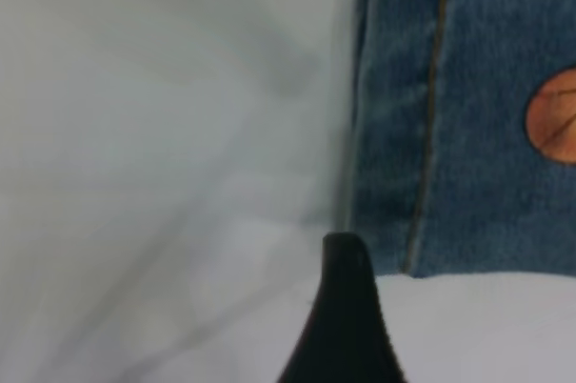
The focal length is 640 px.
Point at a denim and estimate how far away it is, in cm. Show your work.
Location: (476, 8)
Endpoints: (356, 77), (550, 77)
Size in the image = 550 - 356 = 194 px
Physical size ≈ 4.5 cm
Distance from the camera = focal length × physical size / size in the image = 640 × 4.5 / 194 = 14.8 cm
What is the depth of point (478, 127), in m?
0.158
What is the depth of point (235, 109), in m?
0.156
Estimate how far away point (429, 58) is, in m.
0.150
